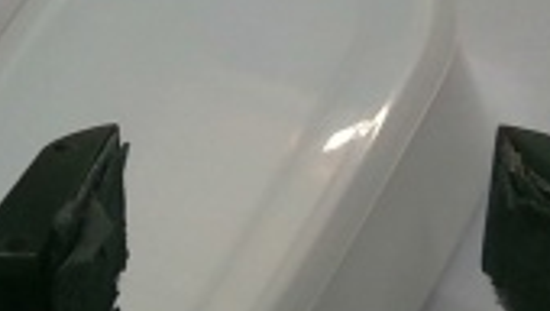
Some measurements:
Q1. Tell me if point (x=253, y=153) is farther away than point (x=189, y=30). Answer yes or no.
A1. No

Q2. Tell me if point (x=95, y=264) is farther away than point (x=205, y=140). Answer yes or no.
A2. No

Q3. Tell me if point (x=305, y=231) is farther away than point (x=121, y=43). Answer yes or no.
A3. No

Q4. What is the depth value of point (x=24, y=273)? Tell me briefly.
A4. 0.070 meters or so.

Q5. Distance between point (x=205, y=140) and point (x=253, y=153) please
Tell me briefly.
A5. approx 0.012 meters

